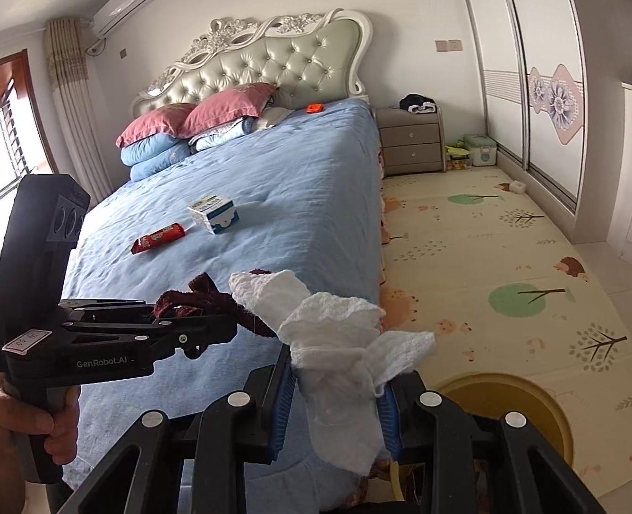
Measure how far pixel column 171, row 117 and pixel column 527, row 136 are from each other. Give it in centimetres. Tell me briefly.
Roughly 221.6 cm.
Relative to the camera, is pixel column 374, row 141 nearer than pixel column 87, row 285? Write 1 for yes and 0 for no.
0
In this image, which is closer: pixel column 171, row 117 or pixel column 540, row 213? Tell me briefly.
Pixel column 540, row 213 is nearer the lens.
